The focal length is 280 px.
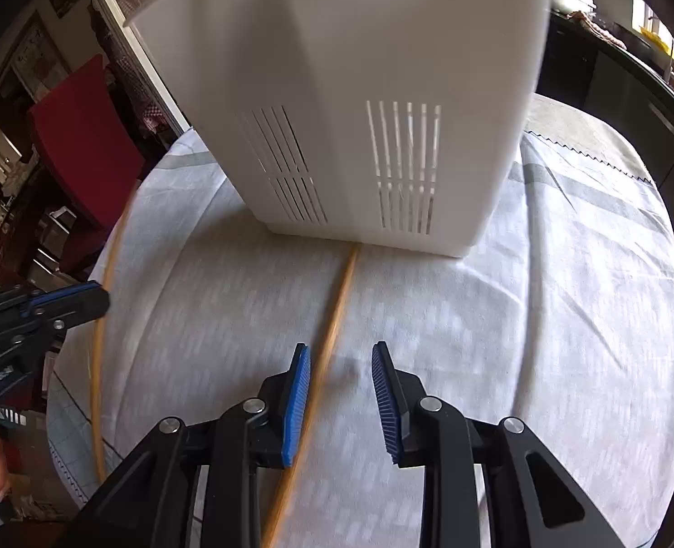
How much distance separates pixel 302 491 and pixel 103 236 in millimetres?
1060

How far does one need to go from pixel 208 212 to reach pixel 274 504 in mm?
213

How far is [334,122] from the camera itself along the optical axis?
8.8 centimetres

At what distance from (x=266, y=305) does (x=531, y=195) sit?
0.643ft

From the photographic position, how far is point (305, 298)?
157 millimetres

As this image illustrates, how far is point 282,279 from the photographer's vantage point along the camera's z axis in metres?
0.17

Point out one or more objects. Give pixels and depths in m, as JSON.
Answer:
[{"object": "pale striped tablecloth", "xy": [543, 304], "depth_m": 0.126}]

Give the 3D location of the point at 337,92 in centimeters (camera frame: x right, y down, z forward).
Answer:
(0.0, -5.8, 7.6)

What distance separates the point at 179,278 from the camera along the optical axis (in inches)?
7.29

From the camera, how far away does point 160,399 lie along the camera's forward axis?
144 millimetres

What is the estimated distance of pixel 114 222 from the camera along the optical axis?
0.76 meters

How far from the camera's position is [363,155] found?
0.10 meters

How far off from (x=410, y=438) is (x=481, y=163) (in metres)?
0.09

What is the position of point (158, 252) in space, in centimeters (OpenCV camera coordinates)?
(-15.3, -2.0, 20.5)

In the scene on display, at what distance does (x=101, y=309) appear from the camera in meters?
0.12

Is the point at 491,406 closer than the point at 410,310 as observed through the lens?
Yes

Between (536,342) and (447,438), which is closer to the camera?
(447,438)

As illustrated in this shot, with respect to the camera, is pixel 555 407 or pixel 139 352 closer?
pixel 555 407
